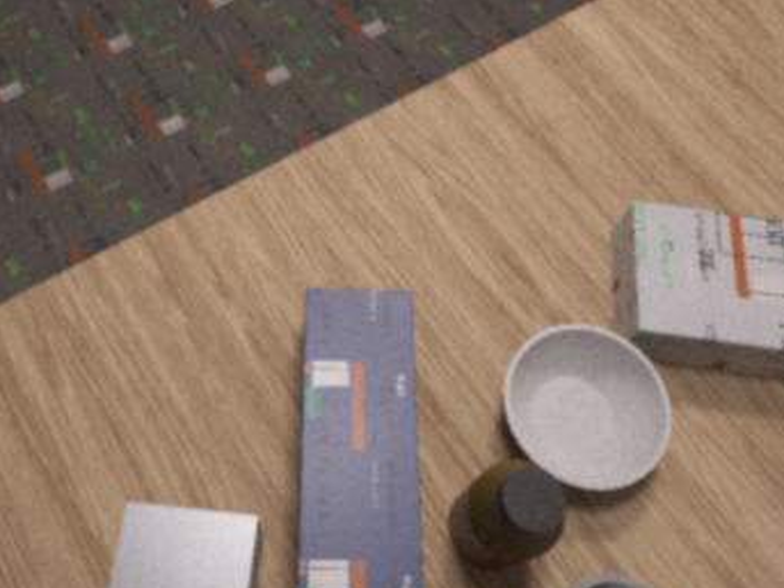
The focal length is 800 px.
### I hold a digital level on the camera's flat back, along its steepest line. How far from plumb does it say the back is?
roughly 67°

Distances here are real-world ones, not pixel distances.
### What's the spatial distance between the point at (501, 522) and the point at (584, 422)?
roughly 13.3 centimetres

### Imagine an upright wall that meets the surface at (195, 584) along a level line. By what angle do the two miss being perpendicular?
roughly 0°

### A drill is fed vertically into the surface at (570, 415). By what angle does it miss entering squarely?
roughly 0°

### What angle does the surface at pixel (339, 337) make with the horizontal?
roughly 0°

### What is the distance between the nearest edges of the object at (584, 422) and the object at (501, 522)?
roughly 1.3 centimetres

